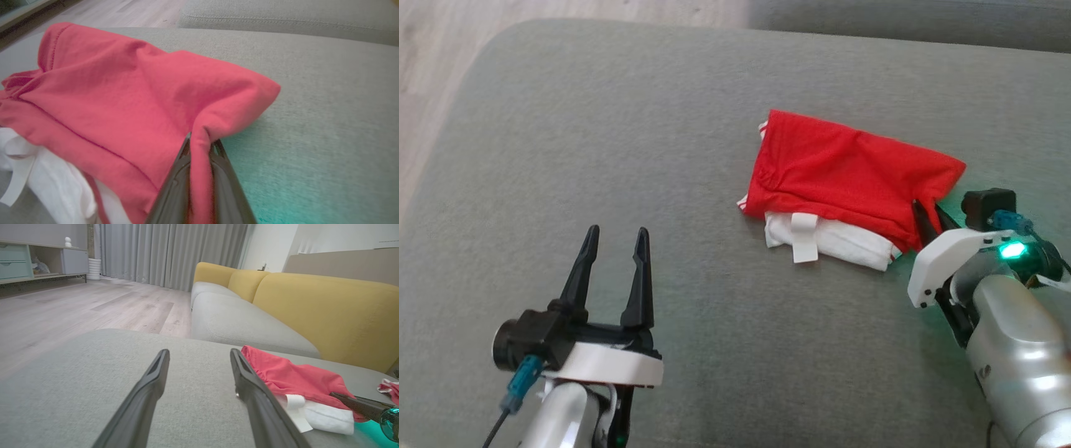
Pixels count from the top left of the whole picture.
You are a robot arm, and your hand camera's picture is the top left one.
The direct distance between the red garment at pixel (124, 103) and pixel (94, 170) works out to 5.5 centimeters.
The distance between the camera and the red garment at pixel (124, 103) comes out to 12.1 centimeters.
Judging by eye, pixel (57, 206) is 8.3 centimeters from the camera.
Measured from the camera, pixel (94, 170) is 8.9 centimeters away.
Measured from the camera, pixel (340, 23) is 30.1 centimeters away.
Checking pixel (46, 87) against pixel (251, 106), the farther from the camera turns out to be pixel (46, 87).
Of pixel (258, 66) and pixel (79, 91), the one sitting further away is pixel (258, 66).
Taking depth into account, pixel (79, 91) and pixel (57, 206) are 8.7 centimeters apart.
